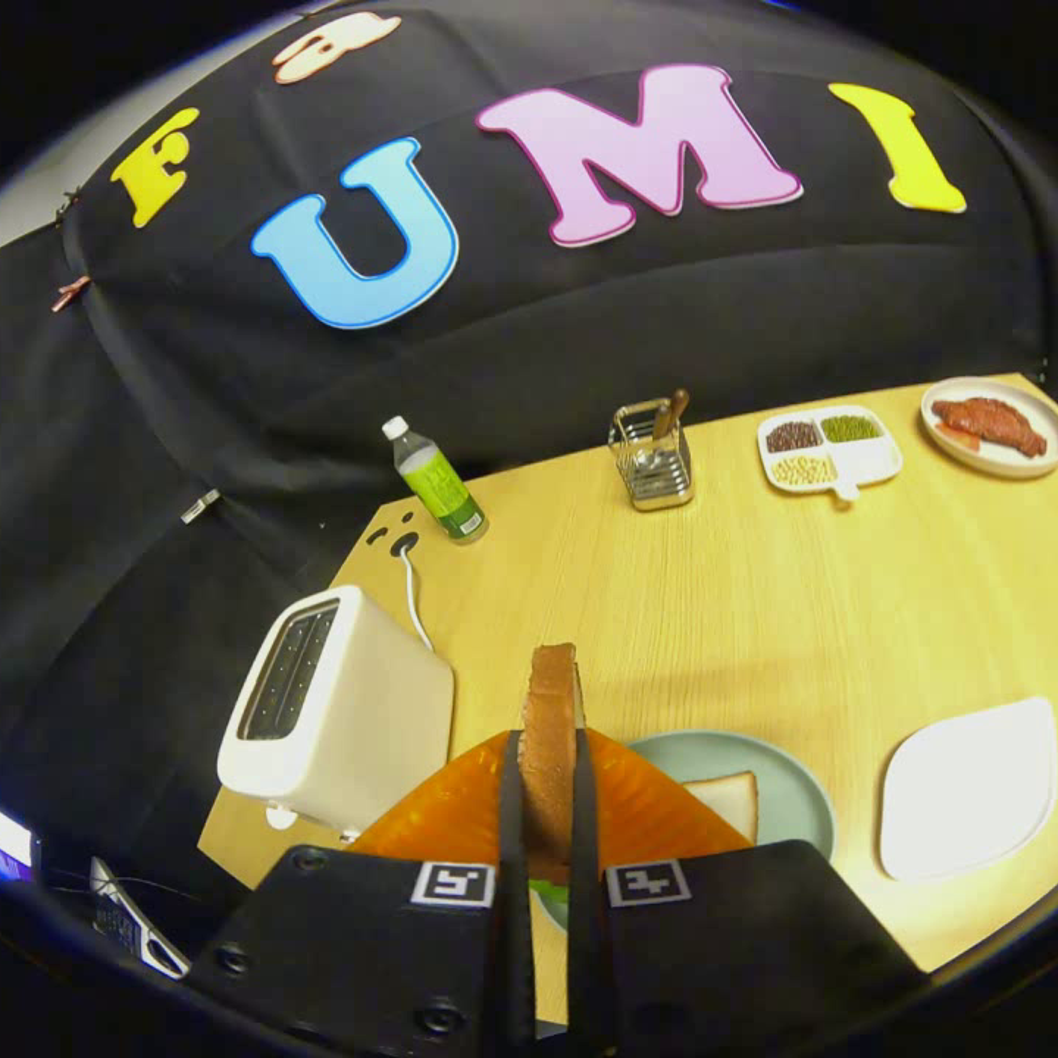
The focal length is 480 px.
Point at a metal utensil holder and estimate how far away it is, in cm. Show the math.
Position in the image: (650, 456)
Edge pixels: (614, 453), (687, 449)
Size in the image = √((687 - 614)² + (453 - 449)²) = 73 px
True size ≈ 8.0 cm
Depth = focal length × true size / size in the image = 480 × 8.0 / 73 = 52.6 cm
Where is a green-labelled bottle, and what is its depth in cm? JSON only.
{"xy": [437, 482], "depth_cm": 59.9}
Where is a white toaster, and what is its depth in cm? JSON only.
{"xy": [332, 709], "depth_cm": 27.5}
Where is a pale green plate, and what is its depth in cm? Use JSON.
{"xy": [800, 786], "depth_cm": 24.4}
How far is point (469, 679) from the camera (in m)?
0.45
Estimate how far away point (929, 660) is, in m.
0.27
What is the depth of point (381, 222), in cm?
49.2
